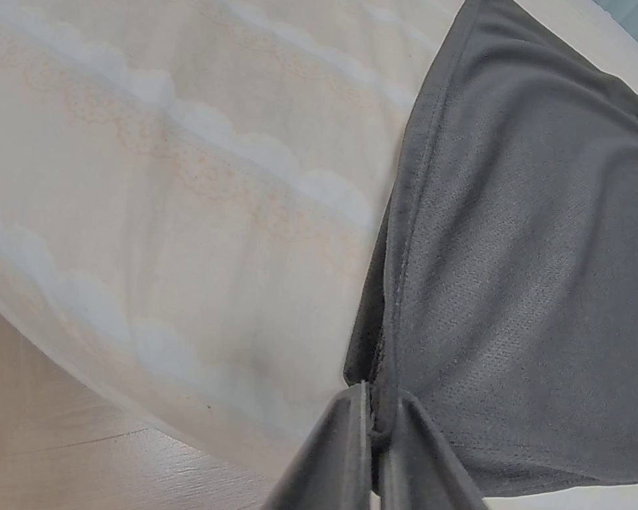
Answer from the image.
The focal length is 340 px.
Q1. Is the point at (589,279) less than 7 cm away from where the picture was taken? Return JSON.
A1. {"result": false}

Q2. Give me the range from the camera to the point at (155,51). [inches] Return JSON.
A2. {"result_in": 5.1}

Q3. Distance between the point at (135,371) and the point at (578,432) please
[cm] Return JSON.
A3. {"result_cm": 17.6}

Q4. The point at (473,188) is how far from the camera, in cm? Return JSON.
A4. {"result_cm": 14.4}

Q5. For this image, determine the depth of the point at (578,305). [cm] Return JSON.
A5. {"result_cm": 14.0}

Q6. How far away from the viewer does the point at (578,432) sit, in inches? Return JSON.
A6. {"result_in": 4.6}

